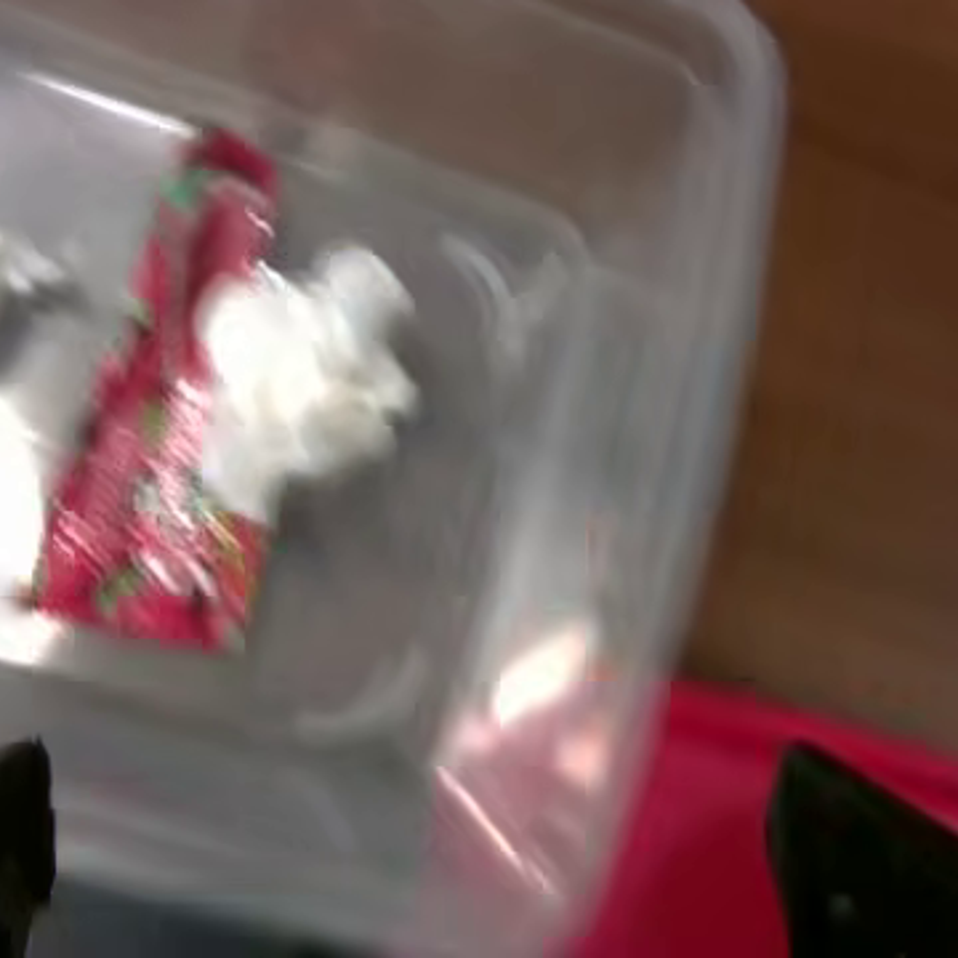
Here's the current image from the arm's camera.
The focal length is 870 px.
Relative to the gripper, is the crumpled white tissue at (310, 373) on the left? (Y/N)
Y

Tell me the distance from the camera to the red-and-white wrapper at (163, 437). Use cm.
Approx. 22.4 centimeters

Can you see if the red-and-white wrapper at (163, 437) is left of the fingertips? (Y/N)
Y

After going 30 centimeters forward, am I still short of the crumpled white tissue at (310, 373)? (Y/N)
N

